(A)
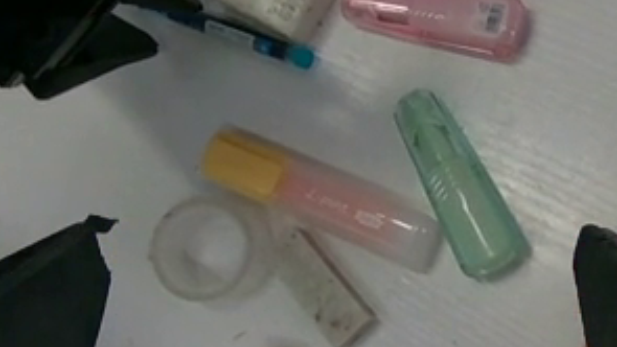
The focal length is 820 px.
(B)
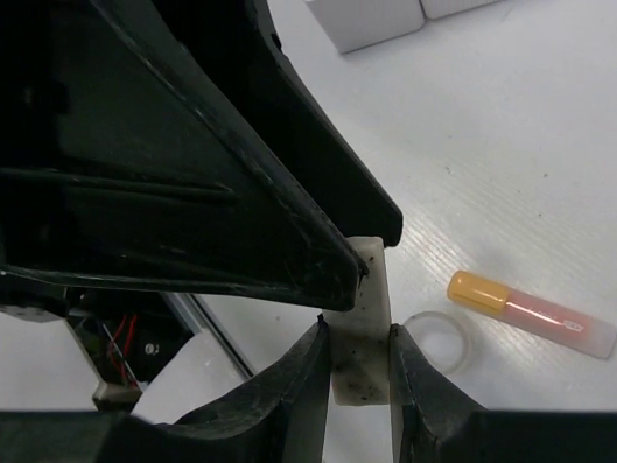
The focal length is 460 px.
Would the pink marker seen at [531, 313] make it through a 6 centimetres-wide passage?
Yes
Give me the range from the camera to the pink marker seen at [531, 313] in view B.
31.9 centimetres
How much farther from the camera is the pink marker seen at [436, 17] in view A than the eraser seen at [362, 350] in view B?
21.1 centimetres
